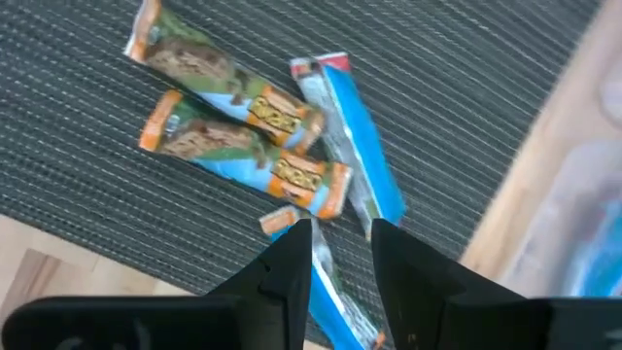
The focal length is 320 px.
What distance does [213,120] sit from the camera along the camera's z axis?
0.201 m

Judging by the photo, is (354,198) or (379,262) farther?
(354,198)

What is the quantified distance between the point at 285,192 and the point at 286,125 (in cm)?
4.4

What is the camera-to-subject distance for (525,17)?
241 millimetres

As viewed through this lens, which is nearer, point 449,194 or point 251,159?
point 251,159

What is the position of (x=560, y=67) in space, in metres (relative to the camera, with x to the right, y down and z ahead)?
(0.196, -0.087, 0.249)

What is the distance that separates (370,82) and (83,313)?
223 mm

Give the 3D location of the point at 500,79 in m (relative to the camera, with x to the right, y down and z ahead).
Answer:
(0.145, -0.076, 0.243)

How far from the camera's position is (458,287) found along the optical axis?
0.062 metres

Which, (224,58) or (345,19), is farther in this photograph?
(345,19)

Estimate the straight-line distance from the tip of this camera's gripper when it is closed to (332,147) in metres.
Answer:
0.114

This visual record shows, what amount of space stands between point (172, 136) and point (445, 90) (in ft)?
0.645

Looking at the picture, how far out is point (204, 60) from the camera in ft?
0.634

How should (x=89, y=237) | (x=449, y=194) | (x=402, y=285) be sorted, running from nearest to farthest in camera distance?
(x=402, y=285)
(x=89, y=237)
(x=449, y=194)

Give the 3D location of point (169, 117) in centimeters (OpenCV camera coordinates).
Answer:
(-9.0, -3.8, 19.8)

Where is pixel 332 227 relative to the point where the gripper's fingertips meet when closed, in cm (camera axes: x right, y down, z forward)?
(0.4, 1.9, 12.8)

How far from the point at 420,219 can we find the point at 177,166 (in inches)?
7.26

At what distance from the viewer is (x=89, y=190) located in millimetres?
213

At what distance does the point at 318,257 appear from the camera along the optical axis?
0.216 meters

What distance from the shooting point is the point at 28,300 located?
0.716ft

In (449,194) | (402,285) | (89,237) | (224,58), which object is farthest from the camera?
(449,194)

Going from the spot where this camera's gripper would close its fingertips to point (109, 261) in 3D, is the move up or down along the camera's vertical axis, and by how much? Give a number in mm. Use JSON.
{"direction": "down", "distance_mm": 40}

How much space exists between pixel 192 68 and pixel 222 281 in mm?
149

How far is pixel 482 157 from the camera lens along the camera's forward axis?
0.248m

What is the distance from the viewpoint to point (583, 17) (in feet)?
0.811

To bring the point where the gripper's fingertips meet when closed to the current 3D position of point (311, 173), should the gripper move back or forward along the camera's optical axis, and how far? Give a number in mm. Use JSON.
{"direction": "forward", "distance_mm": 102}

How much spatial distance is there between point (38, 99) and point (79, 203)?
0.235 feet
